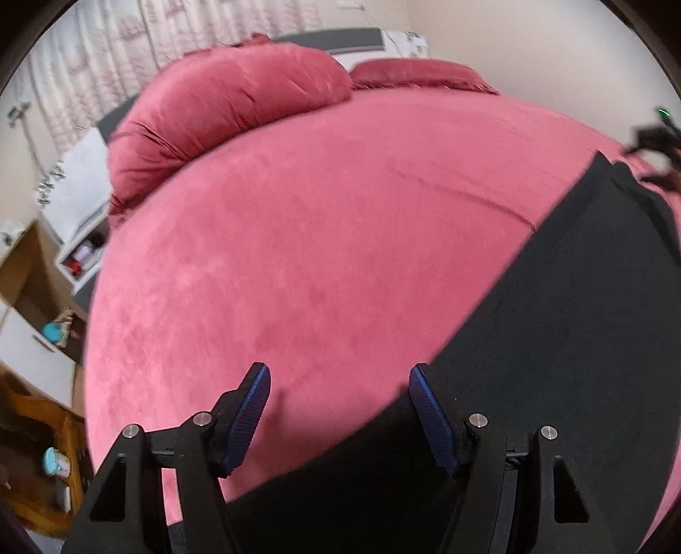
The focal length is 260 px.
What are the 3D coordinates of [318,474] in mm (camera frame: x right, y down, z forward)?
(-11, 94, 116)

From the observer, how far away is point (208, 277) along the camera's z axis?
24.1cm

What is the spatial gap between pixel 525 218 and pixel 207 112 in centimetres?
74.1

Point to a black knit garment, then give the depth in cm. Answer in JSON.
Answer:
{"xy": [553, 341], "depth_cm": 11.7}

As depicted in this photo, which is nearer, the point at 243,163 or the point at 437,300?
the point at 437,300

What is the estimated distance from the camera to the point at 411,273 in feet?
0.63

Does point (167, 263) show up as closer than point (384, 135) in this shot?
Yes

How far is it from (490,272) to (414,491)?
0.16m

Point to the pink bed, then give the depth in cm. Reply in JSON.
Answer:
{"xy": [297, 238], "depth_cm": 24.8}

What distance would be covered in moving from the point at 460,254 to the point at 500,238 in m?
0.05

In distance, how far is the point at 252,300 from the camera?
0.21 meters

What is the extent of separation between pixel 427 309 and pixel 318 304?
0.08m

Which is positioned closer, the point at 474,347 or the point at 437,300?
the point at 474,347

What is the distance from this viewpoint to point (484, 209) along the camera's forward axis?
227 mm

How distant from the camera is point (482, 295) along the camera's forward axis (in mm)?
165

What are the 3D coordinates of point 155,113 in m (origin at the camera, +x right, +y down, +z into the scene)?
(-0.481, -0.482, 0.433)

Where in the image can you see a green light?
(664, 112)

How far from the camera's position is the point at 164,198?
0.46 metres

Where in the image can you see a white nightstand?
[81,212]

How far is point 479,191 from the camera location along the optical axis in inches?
9.70

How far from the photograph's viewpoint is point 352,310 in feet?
0.60

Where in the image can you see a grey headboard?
[332,41]
